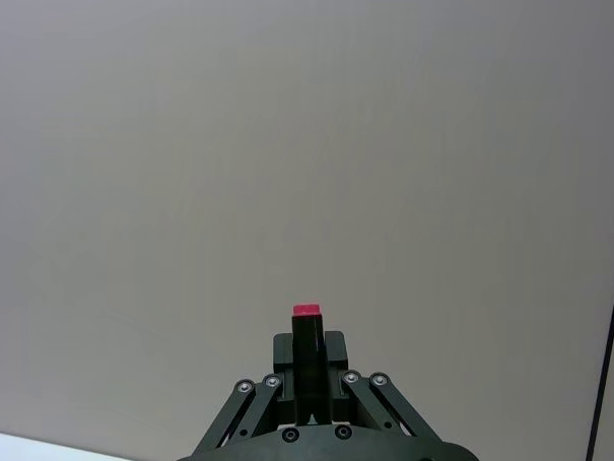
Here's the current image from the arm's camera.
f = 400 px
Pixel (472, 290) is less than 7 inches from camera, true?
no
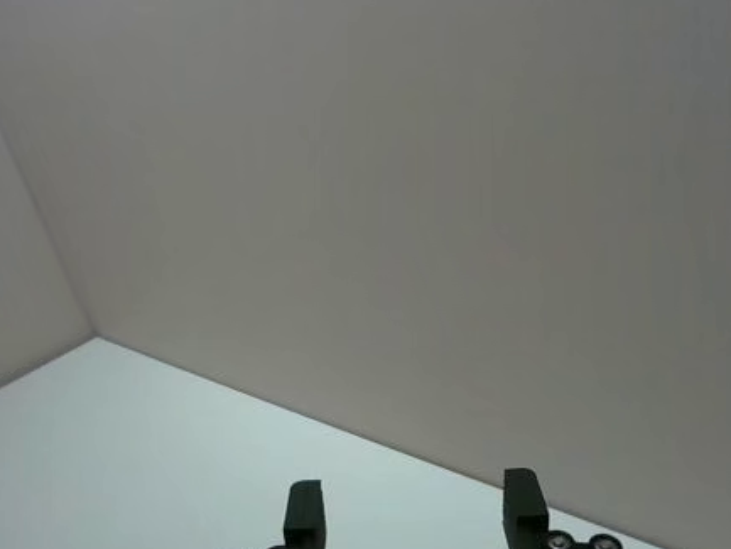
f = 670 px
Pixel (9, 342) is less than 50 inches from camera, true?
yes
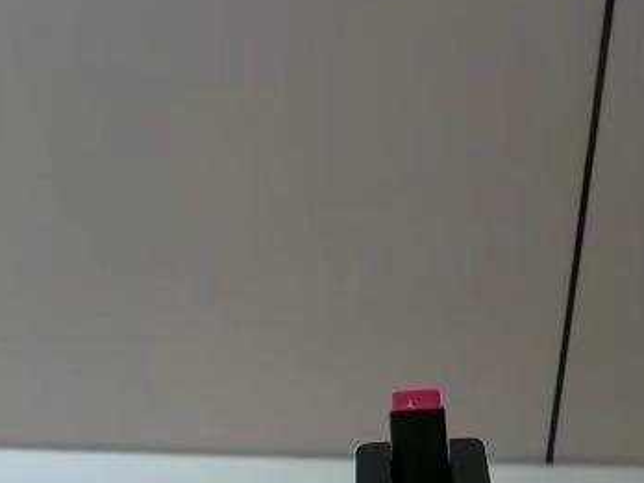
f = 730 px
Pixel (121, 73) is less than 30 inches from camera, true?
yes
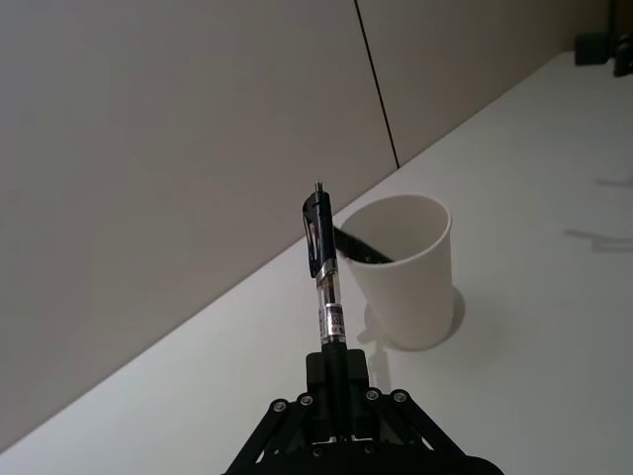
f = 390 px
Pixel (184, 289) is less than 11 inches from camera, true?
no
